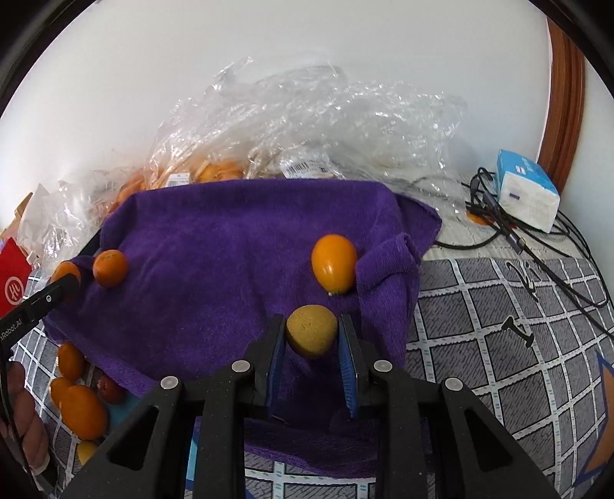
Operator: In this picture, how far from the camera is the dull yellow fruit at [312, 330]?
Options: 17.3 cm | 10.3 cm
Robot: 10.3 cm
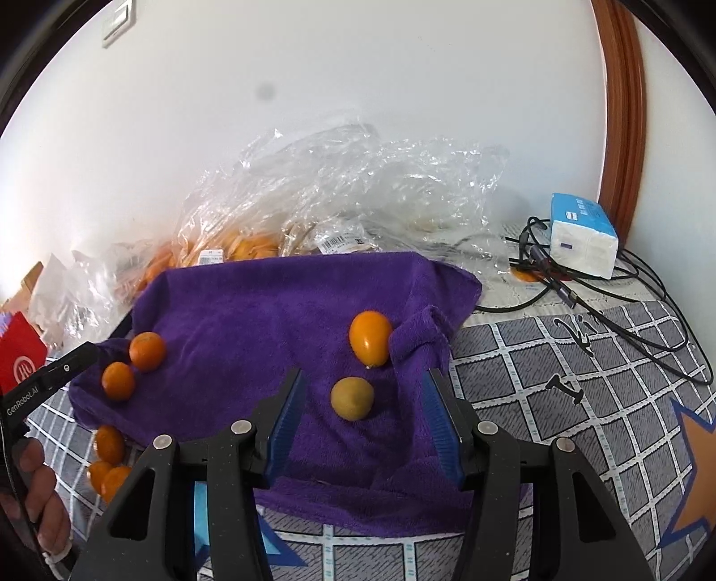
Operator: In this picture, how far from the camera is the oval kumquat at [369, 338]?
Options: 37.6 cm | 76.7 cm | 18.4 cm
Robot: 18.4 cm
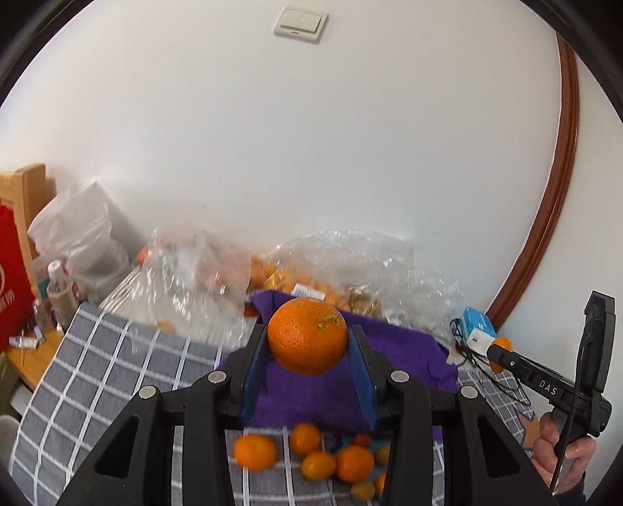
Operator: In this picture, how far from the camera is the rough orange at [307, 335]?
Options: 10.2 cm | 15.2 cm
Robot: 10.2 cm
